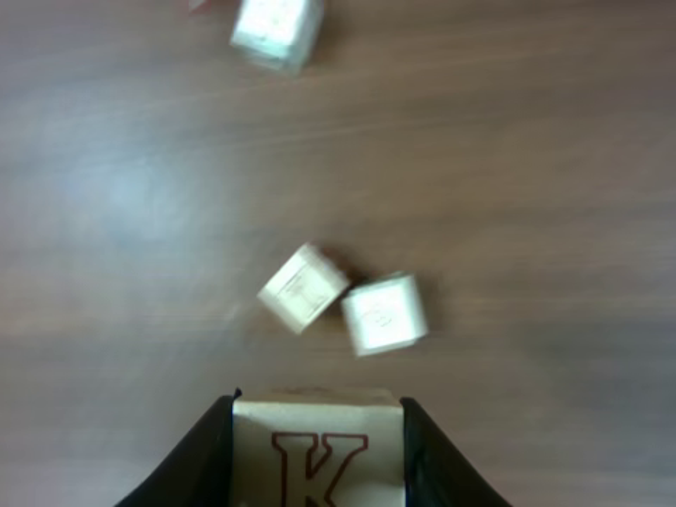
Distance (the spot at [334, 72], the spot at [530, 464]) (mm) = 234
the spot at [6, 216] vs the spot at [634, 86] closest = spot at [634, 86]
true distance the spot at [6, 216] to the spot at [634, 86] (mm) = 358
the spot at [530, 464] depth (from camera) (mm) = 247
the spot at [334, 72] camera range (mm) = 244
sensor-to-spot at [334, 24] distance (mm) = 242
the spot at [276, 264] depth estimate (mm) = 255
